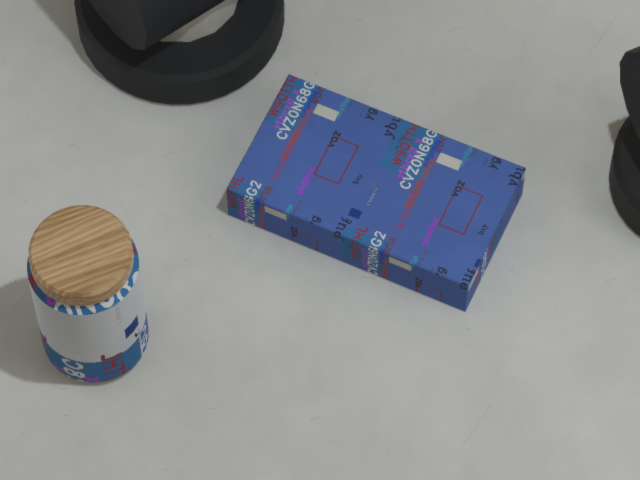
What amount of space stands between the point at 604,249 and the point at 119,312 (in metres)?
0.327

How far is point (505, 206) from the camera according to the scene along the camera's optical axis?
1663 millimetres

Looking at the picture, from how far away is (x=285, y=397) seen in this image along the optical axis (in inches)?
64.69

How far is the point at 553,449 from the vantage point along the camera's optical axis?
1.626 meters

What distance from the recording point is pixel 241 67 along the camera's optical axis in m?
1.721

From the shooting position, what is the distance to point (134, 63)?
5.625 ft

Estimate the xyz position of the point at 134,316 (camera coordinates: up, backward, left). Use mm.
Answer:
(-46, -1596, 112)

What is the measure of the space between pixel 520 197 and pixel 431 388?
14.7 cm

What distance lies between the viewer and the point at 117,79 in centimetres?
173.2

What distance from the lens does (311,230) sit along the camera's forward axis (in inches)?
65.64

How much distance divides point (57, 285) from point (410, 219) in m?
0.244

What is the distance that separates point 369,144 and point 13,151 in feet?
0.774

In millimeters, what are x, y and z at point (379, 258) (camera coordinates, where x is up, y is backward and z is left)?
(-12, -1658, -37)

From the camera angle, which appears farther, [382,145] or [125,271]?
[382,145]

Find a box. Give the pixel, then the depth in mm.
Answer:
(376, 192), 1668 mm

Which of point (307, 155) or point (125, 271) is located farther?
point (307, 155)

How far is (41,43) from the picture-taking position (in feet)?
5.783
